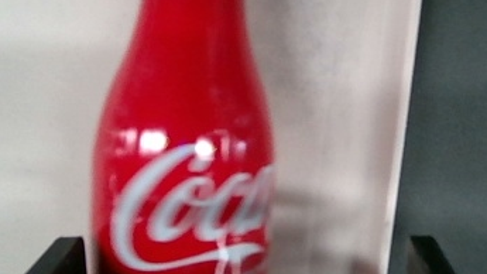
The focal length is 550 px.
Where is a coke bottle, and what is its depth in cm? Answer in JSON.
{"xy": [187, 202], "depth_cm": 13.5}
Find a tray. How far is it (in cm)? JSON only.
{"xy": [395, 3], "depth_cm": 18.4}
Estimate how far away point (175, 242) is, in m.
0.135
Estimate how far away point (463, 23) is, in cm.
18.7
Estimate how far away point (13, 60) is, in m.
0.189
